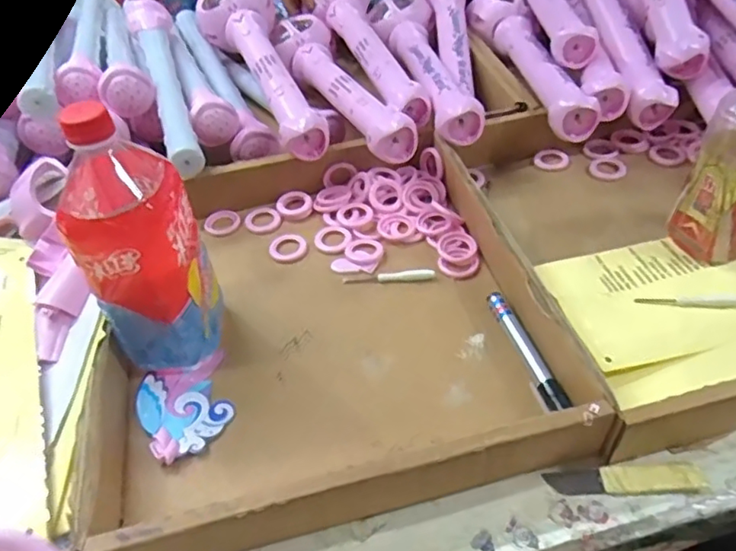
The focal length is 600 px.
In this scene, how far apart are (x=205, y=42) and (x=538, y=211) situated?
48.5cm

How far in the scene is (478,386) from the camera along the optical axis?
1.561ft

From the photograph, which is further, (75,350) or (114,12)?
(114,12)

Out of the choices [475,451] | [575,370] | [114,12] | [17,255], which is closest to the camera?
[475,451]

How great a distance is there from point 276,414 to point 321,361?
0.194 ft

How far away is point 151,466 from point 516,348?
0.972ft

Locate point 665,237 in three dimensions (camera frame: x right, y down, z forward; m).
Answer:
(0.281, -0.036, 0.571)

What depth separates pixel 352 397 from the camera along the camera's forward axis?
18.71 inches

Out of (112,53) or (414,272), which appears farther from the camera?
(112,53)

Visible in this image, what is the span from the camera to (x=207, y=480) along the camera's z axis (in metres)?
0.433

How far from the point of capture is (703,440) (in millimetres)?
432

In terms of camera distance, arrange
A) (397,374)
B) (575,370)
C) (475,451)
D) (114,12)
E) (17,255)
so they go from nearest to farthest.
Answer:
(475,451) < (575,370) < (397,374) < (17,255) < (114,12)

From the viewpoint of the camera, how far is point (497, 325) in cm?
51.1

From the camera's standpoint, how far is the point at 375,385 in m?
0.484

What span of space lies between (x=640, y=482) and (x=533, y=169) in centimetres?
36.6

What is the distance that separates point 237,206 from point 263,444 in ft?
0.937

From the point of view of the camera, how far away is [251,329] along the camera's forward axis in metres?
0.530

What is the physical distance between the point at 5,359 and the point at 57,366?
43 mm

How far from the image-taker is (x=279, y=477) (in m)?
0.431

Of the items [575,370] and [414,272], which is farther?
[414,272]

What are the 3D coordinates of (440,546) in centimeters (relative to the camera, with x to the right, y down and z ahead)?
(4.7, 17.9, 39.7)

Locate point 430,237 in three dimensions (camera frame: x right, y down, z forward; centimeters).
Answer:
(6.1, -3.8, 59.4)

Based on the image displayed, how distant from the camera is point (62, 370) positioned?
46.4 centimetres
